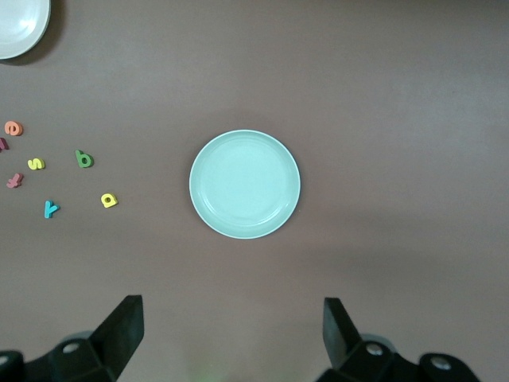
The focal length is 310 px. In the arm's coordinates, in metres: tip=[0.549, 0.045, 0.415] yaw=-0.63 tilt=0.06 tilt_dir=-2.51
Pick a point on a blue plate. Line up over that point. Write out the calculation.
Blue plate: at (244, 179)
Spot straight below the gripper: (252, 184)
Offset right in the image ≈ -0.015 m
Offset up in the image ≈ 0.010 m
Image right, in the arm's axes = (cos(yaw), sin(yaw)) = (cos(-0.63), sin(-0.63)) = (0.808, -0.589)
Image up, in the arm's axes = (-sin(yaw), cos(yaw)) = (0.589, 0.808)
Move = offset right × image right + offset up × image up = -0.015 × (0.808, -0.589) + 0.010 × (0.589, 0.808) = (-0.006, 0.017) m
Goal = tip + move = (0.549, 0.045) + (-0.006, 0.017) = (0.543, 0.062) m
Length of the move = √((-0.006)² + 0.017²) = 0.018 m
Lined up before moving (within 0.02 m)? 0.018 < 0.02, so yes
